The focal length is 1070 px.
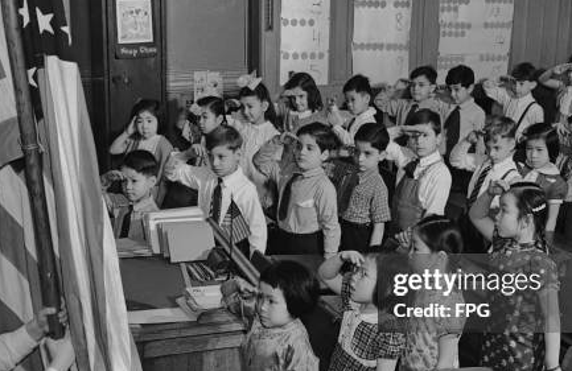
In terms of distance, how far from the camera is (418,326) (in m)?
5.02

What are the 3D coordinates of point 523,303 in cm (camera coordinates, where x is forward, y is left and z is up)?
(519, -116, -57)

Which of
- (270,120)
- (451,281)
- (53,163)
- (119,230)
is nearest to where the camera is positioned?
(53,163)

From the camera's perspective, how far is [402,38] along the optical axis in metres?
10.9

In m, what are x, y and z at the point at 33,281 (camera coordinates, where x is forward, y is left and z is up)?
(3.99, 0.94, -0.36)

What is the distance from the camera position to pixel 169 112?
9871 mm

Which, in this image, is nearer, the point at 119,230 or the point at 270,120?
the point at 119,230

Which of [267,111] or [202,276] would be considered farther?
[267,111]

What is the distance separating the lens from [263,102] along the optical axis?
28.5 ft

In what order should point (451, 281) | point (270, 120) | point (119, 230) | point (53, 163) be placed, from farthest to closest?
point (270, 120) > point (119, 230) > point (451, 281) > point (53, 163)

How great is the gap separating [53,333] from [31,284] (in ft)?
1.08

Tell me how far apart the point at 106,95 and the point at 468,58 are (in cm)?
394

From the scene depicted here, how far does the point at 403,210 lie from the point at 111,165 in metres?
3.24

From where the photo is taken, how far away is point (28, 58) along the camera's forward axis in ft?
12.4

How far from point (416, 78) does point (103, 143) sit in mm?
2948

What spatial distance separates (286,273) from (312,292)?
140 millimetres

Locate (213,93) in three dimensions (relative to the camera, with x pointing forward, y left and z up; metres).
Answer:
(9.80, 0.66, 0.85)

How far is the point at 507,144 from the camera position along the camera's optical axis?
7133mm

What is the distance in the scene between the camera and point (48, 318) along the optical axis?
3714 millimetres

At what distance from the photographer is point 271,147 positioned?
8.10m

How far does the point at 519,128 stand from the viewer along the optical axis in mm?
9787

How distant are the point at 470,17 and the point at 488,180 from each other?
14.5 feet

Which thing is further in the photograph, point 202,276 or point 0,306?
point 202,276
